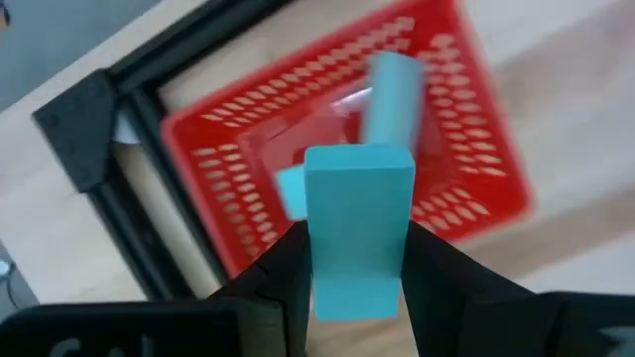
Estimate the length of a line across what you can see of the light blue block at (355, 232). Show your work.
Actual span ≈ 2.7 cm
Opposite edges: (310, 233), (406, 231)
Apparent span = √((406 − 310)² + (233 − 231)²) = 96 px
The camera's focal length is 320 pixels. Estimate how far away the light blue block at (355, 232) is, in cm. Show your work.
Distance = focal length × actual span ÷ apparent span = 320 × 2.7 ÷ 96 = 9.0 cm
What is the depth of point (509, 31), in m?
0.188
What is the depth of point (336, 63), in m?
0.172
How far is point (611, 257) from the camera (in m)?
0.199
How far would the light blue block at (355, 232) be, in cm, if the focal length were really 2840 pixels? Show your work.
Distance = focal length × actual span ÷ apparent span = 2840 × 2.7 ÷ 96 = 79.9 cm
